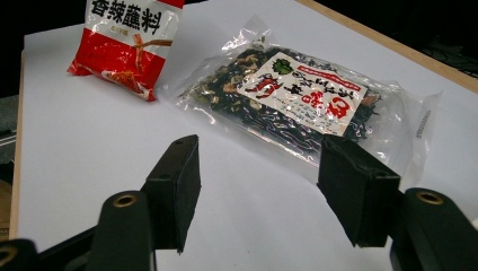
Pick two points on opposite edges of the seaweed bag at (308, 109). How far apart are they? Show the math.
Real size ~ 27.9 cm
Edges: (202, 64), (425, 158)
Size in pixels = sqrt((425 - 202)**2 + (158 - 64)**2) = 242 px
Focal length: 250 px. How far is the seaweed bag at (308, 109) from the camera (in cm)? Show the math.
Distance from the camera = focal length * real size / size in pixels = 250 * 27.9 / 242 = 28.8 cm
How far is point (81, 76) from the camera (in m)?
0.335
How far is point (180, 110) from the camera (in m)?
0.287
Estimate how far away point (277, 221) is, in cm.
19.9
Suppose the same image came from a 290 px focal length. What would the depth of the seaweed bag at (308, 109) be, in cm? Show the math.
Distance from the camera = focal length * real size / size in pixels = 290 * 27.9 / 242 = 33.4 cm
